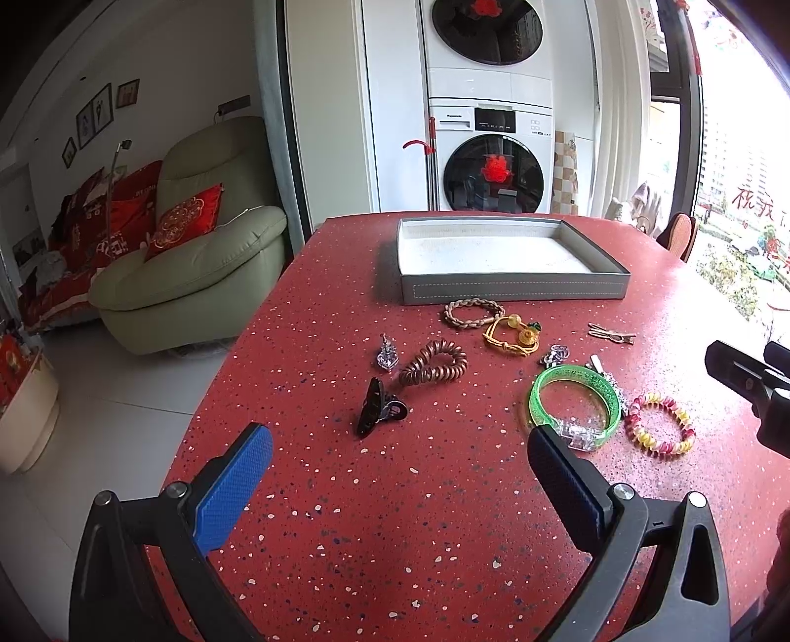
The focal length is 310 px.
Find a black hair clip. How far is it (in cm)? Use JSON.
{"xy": [382, 406], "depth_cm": 20.0}
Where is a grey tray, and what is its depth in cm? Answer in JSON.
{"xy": [489, 257], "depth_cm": 41.0}
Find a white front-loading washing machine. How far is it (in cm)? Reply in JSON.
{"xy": [494, 150], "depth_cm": 116.9}
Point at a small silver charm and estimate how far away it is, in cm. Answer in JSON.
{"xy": [388, 355], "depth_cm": 26.3}
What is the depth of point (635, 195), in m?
0.771
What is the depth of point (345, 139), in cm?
94.6
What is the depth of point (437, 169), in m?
1.200
